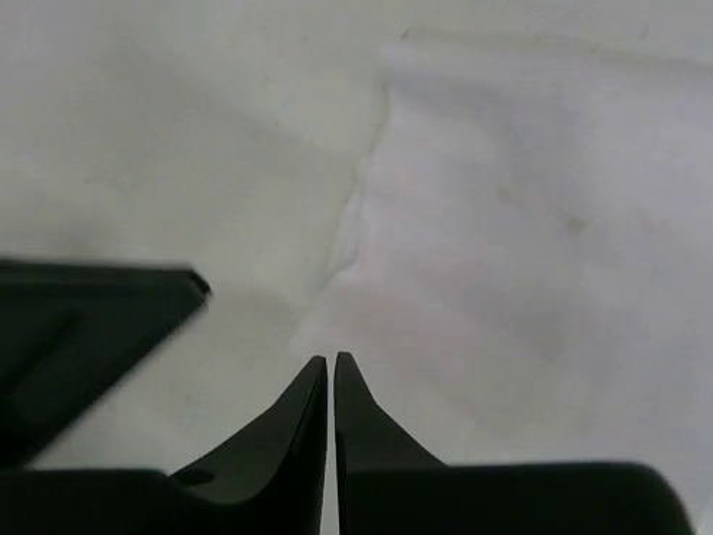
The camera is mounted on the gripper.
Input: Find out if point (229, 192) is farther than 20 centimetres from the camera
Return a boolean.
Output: true
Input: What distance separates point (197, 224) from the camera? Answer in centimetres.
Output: about 32.3 centimetres
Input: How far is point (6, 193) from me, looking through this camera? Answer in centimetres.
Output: about 40.7 centimetres
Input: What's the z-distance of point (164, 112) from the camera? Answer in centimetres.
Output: about 33.5 centimetres
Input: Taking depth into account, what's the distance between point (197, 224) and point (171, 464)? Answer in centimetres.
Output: about 14.4 centimetres
